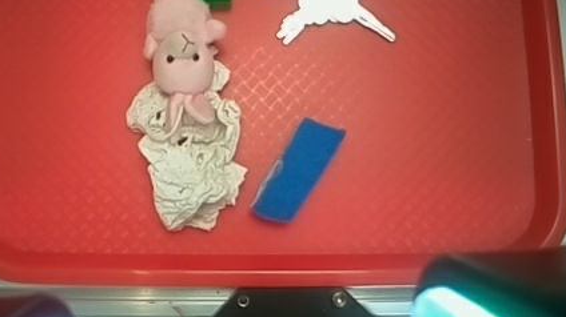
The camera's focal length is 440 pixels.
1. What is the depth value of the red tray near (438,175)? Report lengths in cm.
~30.4cm
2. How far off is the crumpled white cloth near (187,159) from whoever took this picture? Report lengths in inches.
~11.3in
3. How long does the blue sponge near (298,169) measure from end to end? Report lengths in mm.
~74mm
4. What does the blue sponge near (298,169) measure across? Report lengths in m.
~0.029m
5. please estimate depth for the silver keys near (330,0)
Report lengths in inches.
~12.3in
